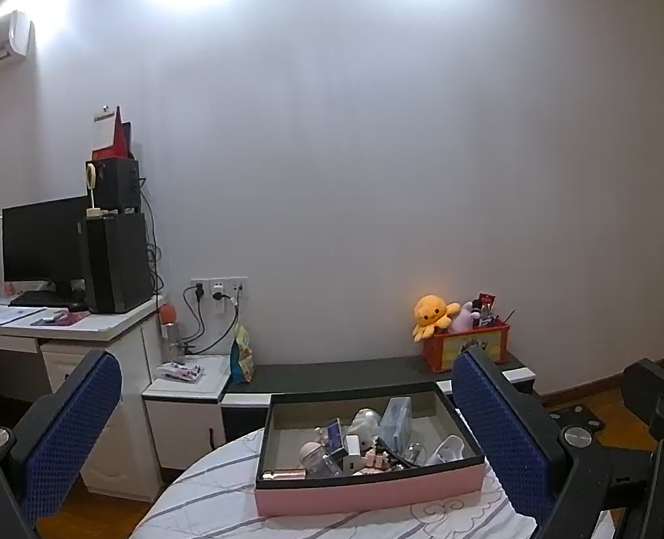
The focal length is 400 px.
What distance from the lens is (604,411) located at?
153.5 cm

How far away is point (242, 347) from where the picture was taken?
1450mm

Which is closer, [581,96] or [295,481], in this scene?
[295,481]

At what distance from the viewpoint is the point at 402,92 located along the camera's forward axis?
59.44 inches

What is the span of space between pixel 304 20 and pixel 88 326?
1.459 metres

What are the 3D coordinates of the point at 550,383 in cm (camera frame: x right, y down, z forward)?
(108.8, 57.3, 171.7)

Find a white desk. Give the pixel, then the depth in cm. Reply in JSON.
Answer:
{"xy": [107, 324], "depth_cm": 112.9}

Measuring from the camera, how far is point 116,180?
4.131ft

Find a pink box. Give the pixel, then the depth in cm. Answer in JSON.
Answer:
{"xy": [368, 494], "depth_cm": 40.8}

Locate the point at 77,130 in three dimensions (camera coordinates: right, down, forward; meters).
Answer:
(-1.142, -0.623, 1.475)

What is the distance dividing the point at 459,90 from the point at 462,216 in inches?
20.93

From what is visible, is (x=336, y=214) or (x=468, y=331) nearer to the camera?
(x=468, y=331)

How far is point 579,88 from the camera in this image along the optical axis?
152.8 cm

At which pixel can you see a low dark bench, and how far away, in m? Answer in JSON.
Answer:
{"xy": [357, 375], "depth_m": 1.506}

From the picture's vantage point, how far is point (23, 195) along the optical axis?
1.505 m

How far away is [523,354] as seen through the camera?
1.682 metres

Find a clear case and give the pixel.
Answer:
[396, 417]

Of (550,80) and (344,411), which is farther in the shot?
(550,80)

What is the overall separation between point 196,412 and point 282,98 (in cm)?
123.5

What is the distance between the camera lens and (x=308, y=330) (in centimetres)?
162.4

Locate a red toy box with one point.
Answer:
[460, 344]

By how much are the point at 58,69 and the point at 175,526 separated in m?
2.001
